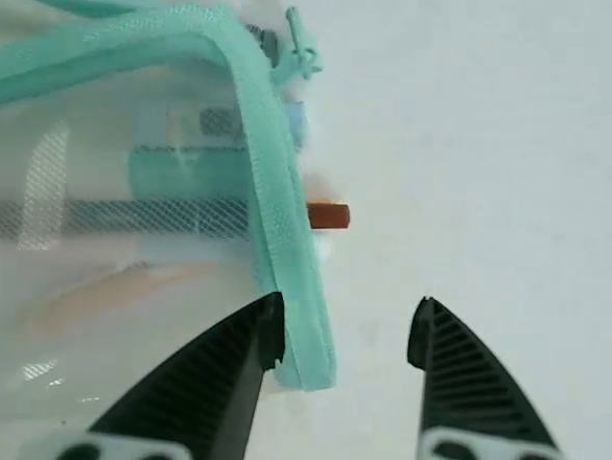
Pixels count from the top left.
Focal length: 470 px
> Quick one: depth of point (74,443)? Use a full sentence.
Looking through the camera, point (74,443) is about 7.6cm away.
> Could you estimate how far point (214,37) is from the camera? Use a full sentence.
The depth of point (214,37) is 16.4cm.
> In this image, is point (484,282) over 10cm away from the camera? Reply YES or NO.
YES
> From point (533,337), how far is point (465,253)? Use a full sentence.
distance from point (533,337) to point (465,253) is roughly 6.0cm
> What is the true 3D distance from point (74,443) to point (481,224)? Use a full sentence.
Point (74,443) and point (481,224) sit about 18.1cm from each other.
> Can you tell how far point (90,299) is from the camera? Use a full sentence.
The distance from the camera to point (90,299) is 21.0cm.
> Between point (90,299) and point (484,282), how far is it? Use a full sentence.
The direct distance between point (484,282) and point (90,299) works out to 17.9cm.
